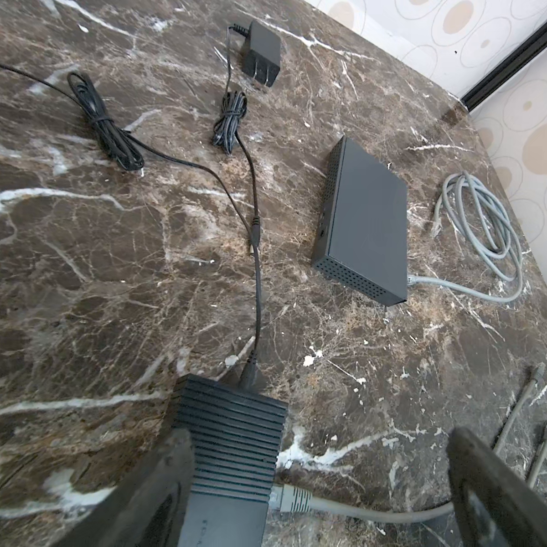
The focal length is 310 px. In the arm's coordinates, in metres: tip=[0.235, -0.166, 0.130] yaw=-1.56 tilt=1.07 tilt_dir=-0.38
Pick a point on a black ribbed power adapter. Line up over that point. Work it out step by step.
Black ribbed power adapter: pixel (234, 420)
Where the gripper would land: (212, 449)
Offset right in the image ≈ 0.010 m
Offset up in the image ≈ 0.013 m
Image right, in the arm's axes = (cos(yaw), sin(yaw)) = (cos(-1.56), sin(-1.56)) = (0.011, -1.000)
Image up, in the arm's axes = (-sin(yaw), cos(yaw)) = (1.000, 0.011)
Move = offset right × image right + offset up × image up = 0.010 × (0.011, -1.000) + 0.013 × (1.000, 0.011) = (0.013, -0.010) m
Target = tip + move = (0.235, -0.166) + (0.013, -0.010) = (0.248, -0.176) m
Distance to move = √(0.013² + (-0.010)²) = 0.016 m
Already lined up (within 0.02 m)? 0.016 < 0.02, so yes
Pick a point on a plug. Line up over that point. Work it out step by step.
Plug: pixel (261, 50)
Where the gripper would land: (212, 449)
Offset right in the image ≈ -0.003 m
Offset up in the image ≈ 0.338 m
Image right, in the arm's axes = (cos(yaw), sin(yaw)) = (cos(-1.56), sin(-1.56)) = (0.011, -1.000)
Image up, in the arm's axes = (-sin(yaw), cos(yaw)) = (1.000, 0.011)
Move = offset right × image right + offset up × image up = -0.003 × (0.011, -1.000) + 0.338 × (1.000, 0.011) = (0.338, 0.007) m
Target = tip + move = (0.235, -0.166) + (0.338, 0.007) = (0.573, -0.159) m
Distance to move = √(0.338² + 0.007²) = 0.338 m
Already lined up (within 0.02 m)? 0.338 ≥ 0.02, so no
